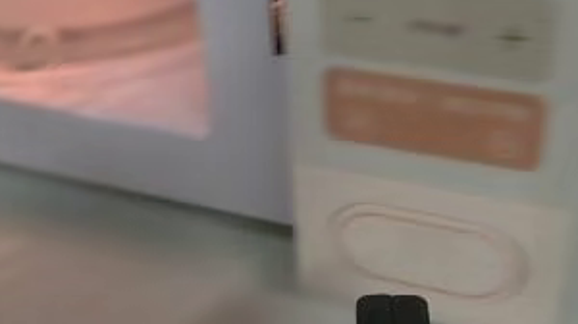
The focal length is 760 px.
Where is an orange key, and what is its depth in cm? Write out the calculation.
Pixel: (430, 122)
Opposite edges: (325, 101), (542, 134)
Apparent size = sqrt((542 - 325)^2 + (134 - 101)^2) = 219 px
Actual size: about 5.7 cm
Distance from the camera = focal length * actual size / apparent size = 760 * 5.7 / 219 = 19.8 cm
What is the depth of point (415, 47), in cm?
18.9
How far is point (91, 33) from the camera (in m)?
0.332
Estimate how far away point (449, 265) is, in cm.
21.9
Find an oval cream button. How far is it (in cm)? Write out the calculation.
Pixel: (430, 253)
Opposite edges: (338, 234), (525, 274)
Apparent size = sqrt((525 - 338)^2 + (274 - 234)^2) = 191 px
Actual size: about 5.5 cm
Distance from the camera = focal length * actual size / apparent size = 760 * 5.5 / 191 = 21.9 cm
